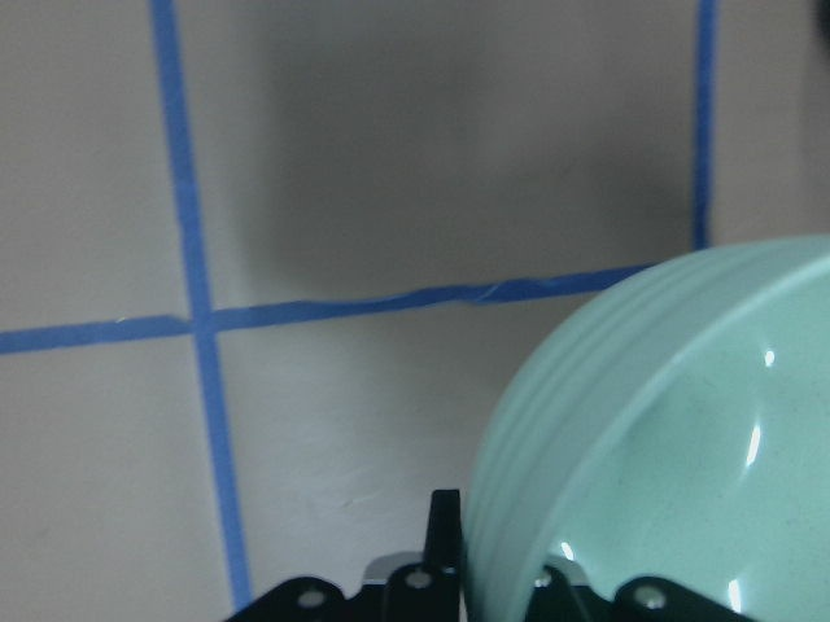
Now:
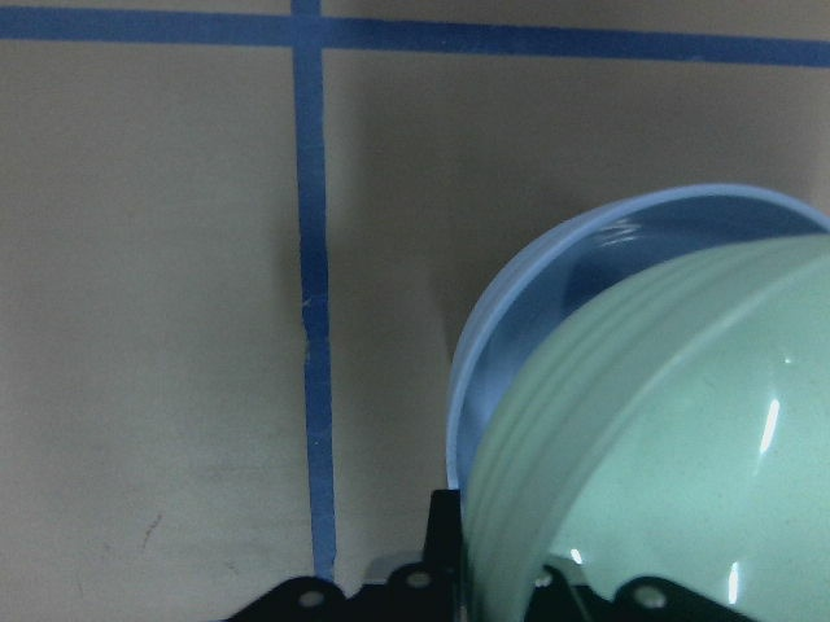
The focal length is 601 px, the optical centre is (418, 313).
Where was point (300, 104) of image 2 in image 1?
out of view
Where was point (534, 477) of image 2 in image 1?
moved
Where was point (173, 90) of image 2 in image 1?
out of view
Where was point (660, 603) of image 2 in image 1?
on the gripper
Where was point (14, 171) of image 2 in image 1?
out of view
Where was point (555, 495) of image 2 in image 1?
moved
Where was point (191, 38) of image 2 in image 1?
out of view
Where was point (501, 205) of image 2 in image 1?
out of view
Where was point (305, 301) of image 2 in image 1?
out of view
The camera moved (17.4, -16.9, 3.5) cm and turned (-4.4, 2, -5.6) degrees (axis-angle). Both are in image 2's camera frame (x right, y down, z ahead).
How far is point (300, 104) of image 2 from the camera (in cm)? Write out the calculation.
In image 1: out of view, so can't triangulate
Estimated depth ≈ 20.8 cm
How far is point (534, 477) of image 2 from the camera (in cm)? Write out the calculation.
In image 1: it moved, so can't triangulate
Estimated depth ≈ 11.5 cm
